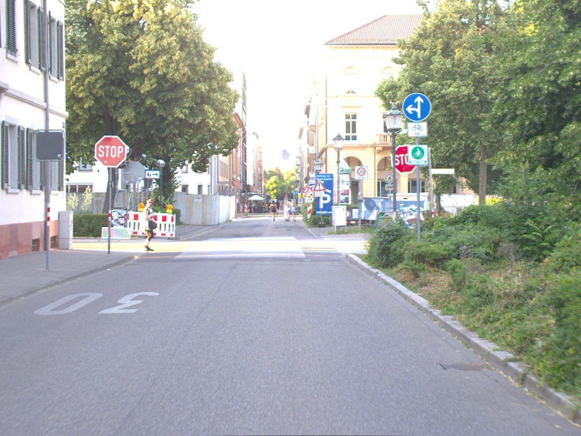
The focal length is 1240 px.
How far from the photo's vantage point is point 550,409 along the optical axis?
9.61m

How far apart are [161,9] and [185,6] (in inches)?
79.8

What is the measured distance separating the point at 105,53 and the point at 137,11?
5.04 m

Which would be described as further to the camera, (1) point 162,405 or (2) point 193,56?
(2) point 193,56

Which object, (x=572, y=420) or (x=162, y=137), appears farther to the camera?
(x=162, y=137)

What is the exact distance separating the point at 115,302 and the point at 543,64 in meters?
10.7

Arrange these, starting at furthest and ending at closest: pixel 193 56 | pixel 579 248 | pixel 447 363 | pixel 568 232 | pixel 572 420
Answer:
pixel 193 56, pixel 568 232, pixel 579 248, pixel 447 363, pixel 572 420

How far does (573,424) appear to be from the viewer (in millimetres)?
8918

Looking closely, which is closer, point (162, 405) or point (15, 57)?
point (162, 405)

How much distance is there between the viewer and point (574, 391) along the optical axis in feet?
31.3

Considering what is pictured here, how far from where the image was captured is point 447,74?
65.8m

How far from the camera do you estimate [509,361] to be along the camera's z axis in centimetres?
1176

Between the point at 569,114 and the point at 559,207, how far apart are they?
5.19 metres

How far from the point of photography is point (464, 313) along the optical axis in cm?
1619

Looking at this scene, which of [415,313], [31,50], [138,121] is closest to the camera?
[415,313]

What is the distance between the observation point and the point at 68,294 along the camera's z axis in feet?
70.9

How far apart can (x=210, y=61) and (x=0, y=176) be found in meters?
24.3

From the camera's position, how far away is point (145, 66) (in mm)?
51833

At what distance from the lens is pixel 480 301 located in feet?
49.5

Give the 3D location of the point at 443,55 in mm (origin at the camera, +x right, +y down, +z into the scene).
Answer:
(8379, -8843, 67950)

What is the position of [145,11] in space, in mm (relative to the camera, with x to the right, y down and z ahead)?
(-6173, -8716, 52913)

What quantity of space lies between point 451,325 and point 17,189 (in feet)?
56.4

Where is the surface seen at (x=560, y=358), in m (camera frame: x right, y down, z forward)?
(2.30, 1.19, 10.60)
